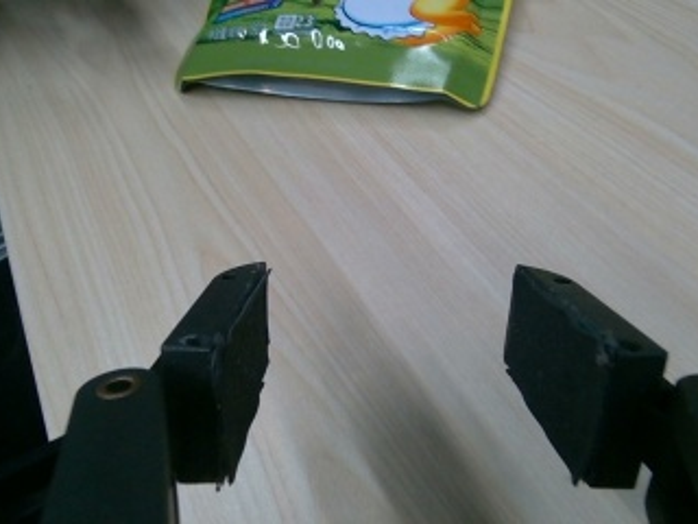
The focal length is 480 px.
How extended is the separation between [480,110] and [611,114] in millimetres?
47

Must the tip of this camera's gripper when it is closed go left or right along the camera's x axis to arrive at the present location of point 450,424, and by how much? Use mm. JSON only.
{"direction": "right", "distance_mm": 20}

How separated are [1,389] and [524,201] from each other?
11.27 inches

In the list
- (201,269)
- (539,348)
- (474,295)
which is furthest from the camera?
(201,269)

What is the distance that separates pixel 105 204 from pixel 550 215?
173 millimetres

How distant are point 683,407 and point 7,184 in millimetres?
255

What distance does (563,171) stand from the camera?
0.545ft

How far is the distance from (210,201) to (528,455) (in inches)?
5.53

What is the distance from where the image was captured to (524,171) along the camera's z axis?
6.65 inches

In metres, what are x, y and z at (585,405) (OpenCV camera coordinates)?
(0.037, 0.022, 0.073)

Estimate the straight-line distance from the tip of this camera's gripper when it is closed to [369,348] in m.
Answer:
0.038

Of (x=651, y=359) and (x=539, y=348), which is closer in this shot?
(x=651, y=359)

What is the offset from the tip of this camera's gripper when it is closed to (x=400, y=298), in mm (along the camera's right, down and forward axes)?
(9, 5, 39)

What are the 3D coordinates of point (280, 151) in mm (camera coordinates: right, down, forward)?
(-28, -45, 195)

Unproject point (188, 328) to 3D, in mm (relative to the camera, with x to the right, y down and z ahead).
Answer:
(-25, 10, 72)

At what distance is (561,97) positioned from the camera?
0.604 feet

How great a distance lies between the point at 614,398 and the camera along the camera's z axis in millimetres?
69

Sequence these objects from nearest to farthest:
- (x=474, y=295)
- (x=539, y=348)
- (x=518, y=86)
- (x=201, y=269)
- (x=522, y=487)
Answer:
(x=539, y=348) < (x=522, y=487) < (x=474, y=295) < (x=201, y=269) < (x=518, y=86)

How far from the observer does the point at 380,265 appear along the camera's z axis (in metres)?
0.159

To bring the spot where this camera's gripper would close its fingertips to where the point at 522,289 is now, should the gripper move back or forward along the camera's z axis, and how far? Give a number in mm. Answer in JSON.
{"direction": "back", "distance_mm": 19}

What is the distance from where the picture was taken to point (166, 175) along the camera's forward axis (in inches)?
7.80

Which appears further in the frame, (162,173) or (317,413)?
(162,173)

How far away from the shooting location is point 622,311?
0.452ft

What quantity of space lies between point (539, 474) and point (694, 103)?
144 mm

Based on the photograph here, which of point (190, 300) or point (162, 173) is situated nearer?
point (190, 300)

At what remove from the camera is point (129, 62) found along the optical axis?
24.8 cm

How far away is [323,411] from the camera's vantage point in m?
0.137
